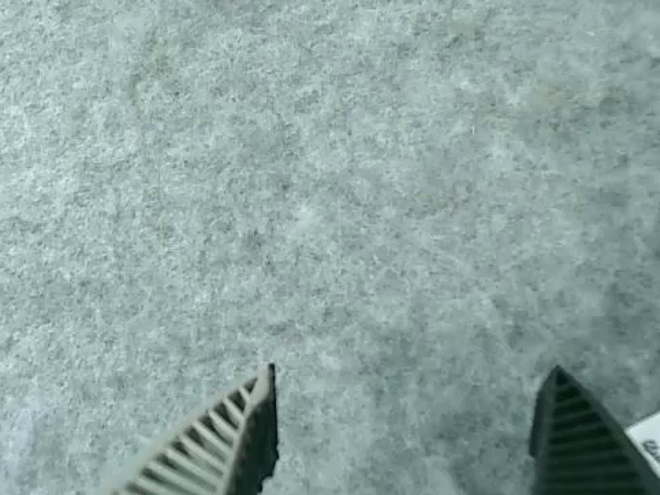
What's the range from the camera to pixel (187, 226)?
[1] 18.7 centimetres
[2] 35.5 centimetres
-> 1
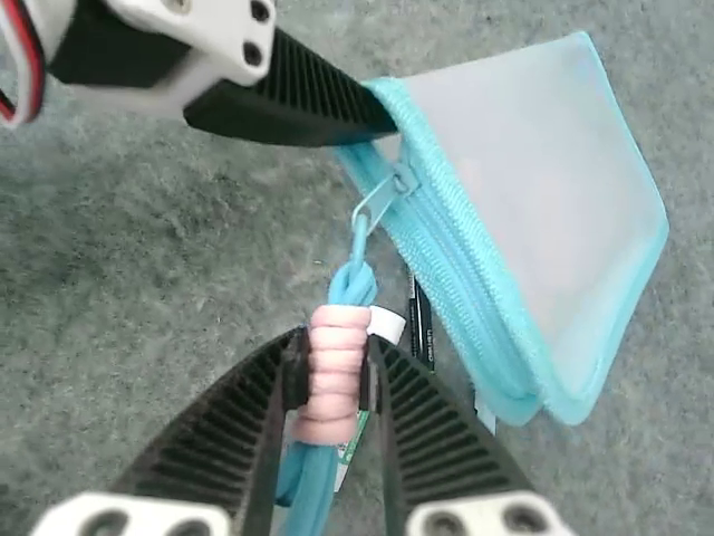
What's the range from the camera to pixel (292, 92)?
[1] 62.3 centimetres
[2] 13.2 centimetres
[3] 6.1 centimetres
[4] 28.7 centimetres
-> 2
